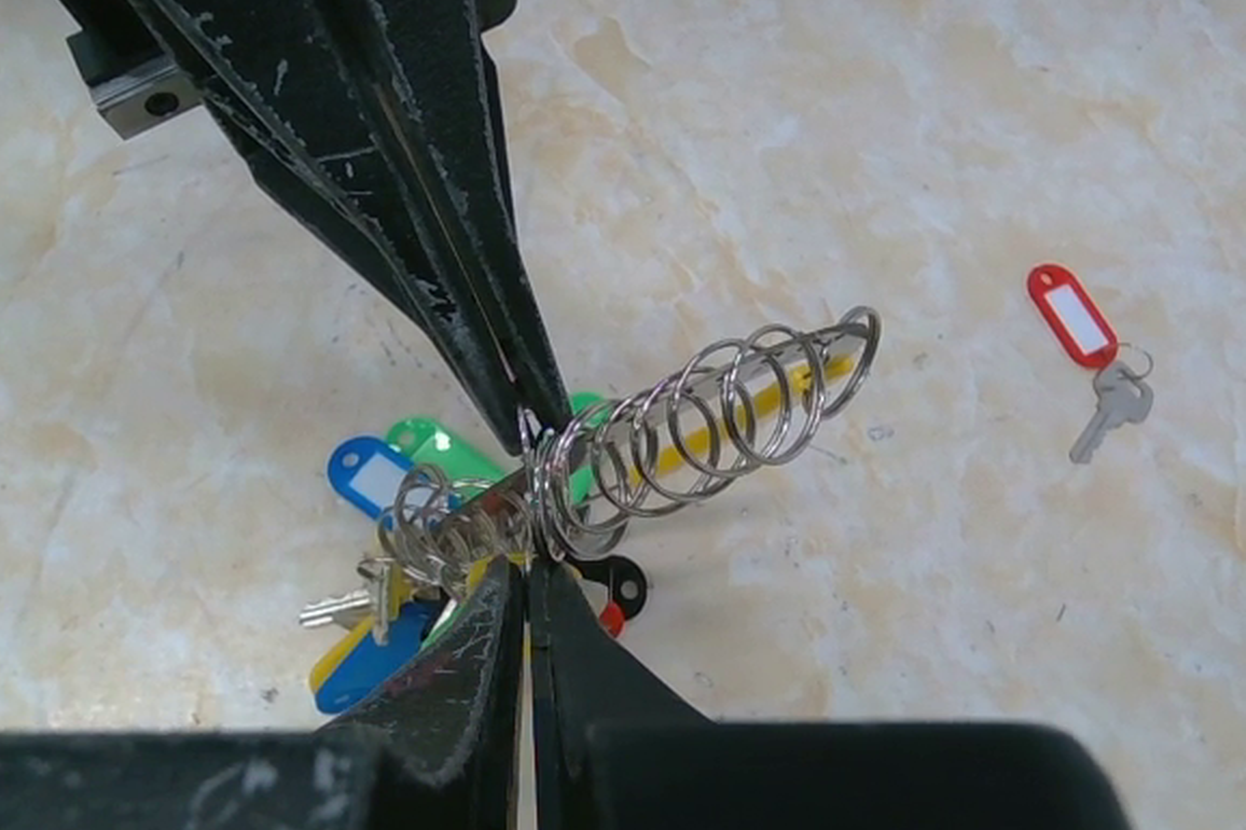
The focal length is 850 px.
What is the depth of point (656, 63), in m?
0.35
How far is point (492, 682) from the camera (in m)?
0.09
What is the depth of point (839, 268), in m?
0.34
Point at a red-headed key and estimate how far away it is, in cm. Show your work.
Pixel: (1061, 300)
Edge pixels: (1039, 265), (1104, 364)
Size in the image = √((1104 - 1039)² + (364 - 265)²) = 118 px
Real size ≈ 4.8 cm
Depth = focal length · real size / size in the image = 850 · 4.8 / 118 = 34.6 cm
